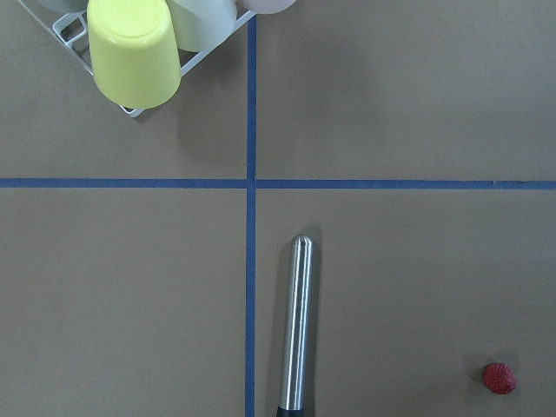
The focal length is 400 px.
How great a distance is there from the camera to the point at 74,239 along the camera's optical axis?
1.401 feet

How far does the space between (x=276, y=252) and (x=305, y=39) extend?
0.780 ft

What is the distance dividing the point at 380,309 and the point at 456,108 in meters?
0.237

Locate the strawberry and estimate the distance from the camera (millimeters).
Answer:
(498, 378), 404 millimeters

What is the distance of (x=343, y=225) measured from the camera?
0.435 m

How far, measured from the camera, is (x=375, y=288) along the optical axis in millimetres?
431

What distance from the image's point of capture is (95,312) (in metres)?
0.422

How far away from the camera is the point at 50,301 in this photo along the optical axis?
422 mm

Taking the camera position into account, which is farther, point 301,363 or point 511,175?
point 511,175

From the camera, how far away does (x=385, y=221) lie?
436 millimetres

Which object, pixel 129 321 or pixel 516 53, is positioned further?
pixel 516 53

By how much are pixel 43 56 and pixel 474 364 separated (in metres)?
0.572

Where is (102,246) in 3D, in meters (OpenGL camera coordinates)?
(-0.186, -0.037, -0.427)

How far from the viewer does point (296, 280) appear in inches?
16.32

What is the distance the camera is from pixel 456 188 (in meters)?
0.441

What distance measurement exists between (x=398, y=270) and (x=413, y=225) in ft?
0.170

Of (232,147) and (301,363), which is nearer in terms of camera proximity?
(301,363)

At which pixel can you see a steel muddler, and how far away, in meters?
(297, 330), 0.409 meters

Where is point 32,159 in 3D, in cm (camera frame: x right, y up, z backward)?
(-26.4, 5.5, -43.2)
